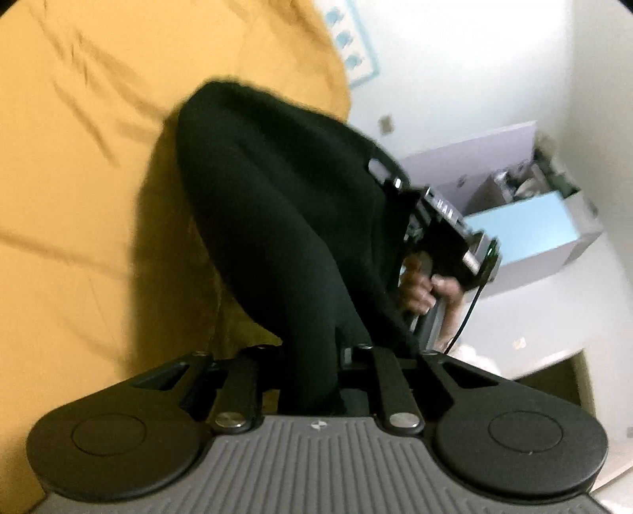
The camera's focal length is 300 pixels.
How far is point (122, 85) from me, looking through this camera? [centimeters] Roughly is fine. Around 20 cm.
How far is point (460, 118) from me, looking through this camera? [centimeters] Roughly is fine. Around 197 cm.
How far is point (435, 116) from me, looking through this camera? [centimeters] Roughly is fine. Around 199 cm.
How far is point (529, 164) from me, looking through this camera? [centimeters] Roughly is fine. Around 184 cm.
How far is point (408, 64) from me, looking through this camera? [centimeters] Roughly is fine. Around 164 cm.
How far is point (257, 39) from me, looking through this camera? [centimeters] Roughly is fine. Around 70 cm.
